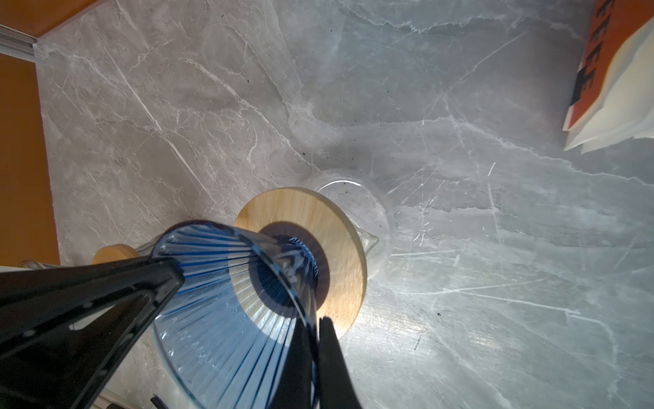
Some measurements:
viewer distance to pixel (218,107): 315 mm
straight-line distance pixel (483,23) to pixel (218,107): 305 mm
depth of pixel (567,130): 180 mm
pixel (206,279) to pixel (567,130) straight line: 279 mm
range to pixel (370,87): 237 mm
